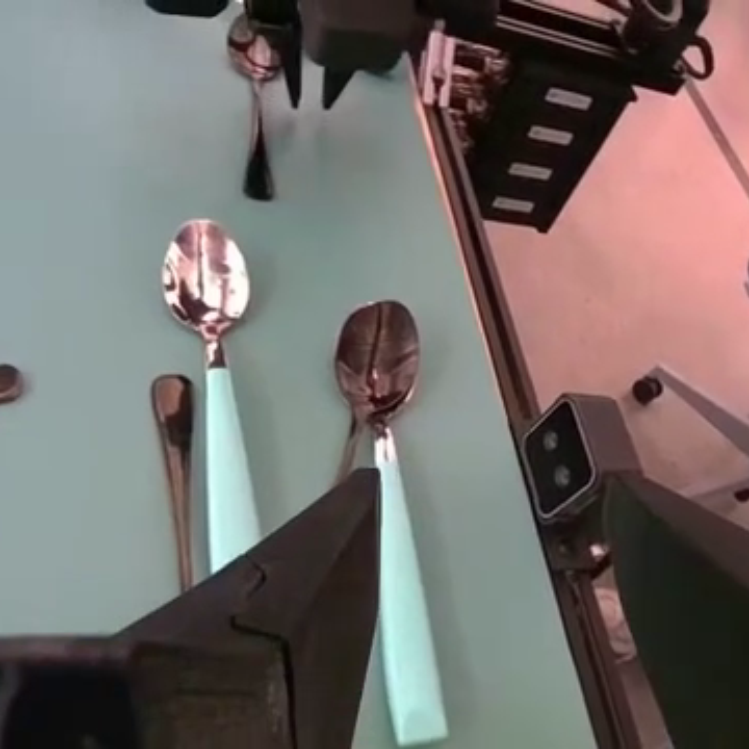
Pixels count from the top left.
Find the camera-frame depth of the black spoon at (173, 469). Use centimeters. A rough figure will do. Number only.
27

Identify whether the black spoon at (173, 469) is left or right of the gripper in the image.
left

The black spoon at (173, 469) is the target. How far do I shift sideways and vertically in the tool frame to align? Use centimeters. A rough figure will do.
11 to the left, 7 down

